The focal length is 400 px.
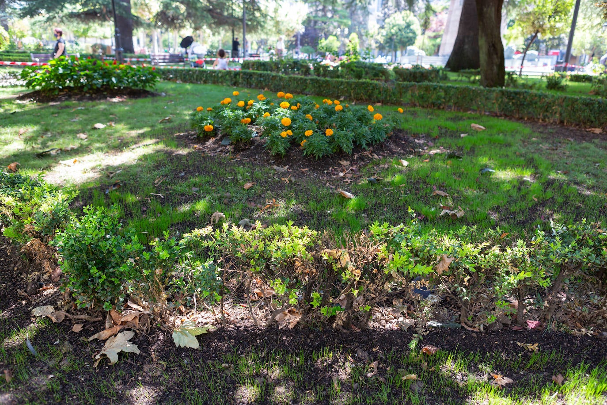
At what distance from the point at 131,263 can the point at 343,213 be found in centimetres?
229

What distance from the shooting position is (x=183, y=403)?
190 cm

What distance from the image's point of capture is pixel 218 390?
1.98m

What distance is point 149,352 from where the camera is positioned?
2234mm

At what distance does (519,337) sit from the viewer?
236cm

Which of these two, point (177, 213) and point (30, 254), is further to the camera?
point (177, 213)

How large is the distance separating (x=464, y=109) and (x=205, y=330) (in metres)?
8.98

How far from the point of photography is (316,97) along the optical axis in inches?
456

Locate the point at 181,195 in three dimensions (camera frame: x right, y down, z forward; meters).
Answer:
(-1.38, -0.08, 4.54)

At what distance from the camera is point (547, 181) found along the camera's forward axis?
511 cm

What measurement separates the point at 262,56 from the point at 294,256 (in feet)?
126

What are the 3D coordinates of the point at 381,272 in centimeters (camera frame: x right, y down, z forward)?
(46, 41, 236)

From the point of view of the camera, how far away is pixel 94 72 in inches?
411

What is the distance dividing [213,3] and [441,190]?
34.1 m

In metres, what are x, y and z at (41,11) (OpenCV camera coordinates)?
(-18.68, -13.61, 28.58)

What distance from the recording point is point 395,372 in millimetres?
2098

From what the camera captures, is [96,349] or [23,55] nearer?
[96,349]

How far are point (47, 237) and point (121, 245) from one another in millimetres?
835

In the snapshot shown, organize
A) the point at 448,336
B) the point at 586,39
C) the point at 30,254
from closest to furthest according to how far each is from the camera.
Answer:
the point at 448,336 < the point at 30,254 < the point at 586,39

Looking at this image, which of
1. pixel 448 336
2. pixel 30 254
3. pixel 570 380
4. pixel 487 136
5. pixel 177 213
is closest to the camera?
pixel 570 380

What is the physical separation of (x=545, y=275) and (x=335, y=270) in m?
1.22

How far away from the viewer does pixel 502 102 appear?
29.6ft

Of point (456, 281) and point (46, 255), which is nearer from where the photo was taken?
point (456, 281)
